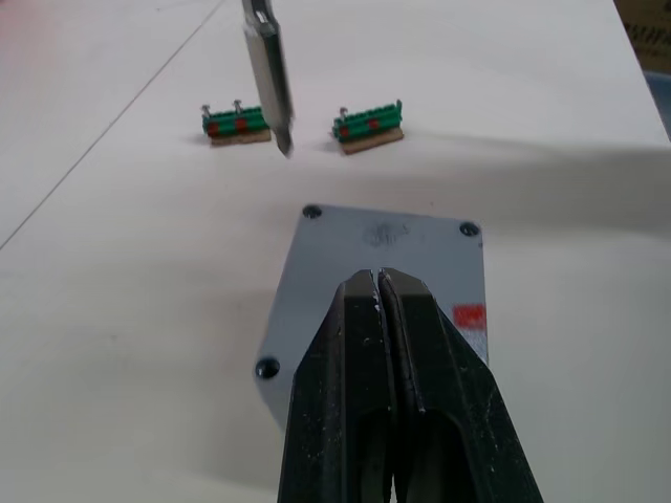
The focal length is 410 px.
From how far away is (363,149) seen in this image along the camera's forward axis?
277 millimetres

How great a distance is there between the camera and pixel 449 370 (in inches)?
2.48

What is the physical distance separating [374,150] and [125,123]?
0.621 feet

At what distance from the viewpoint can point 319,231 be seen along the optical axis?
0.541ft

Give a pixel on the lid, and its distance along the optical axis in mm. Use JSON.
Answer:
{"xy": [393, 249], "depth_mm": 150}

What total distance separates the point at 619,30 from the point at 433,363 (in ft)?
1.538

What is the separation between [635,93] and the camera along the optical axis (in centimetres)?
32.1

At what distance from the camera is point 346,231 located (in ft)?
0.542

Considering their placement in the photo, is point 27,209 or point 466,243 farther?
point 27,209

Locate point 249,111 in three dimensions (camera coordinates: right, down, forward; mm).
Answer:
(-60, -95, 281)

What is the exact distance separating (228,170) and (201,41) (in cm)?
19.8

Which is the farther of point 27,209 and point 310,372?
point 27,209

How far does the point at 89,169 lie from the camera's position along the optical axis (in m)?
0.279

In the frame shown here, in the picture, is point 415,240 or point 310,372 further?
point 415,240

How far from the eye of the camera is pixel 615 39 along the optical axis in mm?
377

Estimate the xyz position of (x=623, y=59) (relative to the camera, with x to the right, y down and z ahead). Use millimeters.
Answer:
(249, -166, 355)

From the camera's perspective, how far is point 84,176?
0.275 meters

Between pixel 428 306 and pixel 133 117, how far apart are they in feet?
1.028
